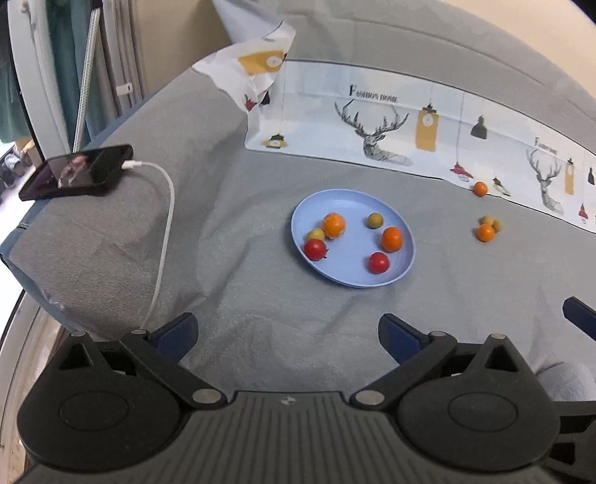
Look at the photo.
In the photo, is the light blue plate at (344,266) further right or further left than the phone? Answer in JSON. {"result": "right"}
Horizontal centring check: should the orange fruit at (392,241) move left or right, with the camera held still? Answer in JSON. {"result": "left"}
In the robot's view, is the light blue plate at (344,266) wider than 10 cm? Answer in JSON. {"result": true}
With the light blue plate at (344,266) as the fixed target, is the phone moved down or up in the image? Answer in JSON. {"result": "down"}
